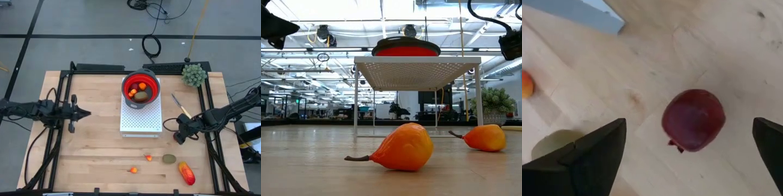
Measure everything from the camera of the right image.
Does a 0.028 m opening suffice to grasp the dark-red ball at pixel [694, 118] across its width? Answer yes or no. No.
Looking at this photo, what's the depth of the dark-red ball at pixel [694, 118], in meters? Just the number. 0.135
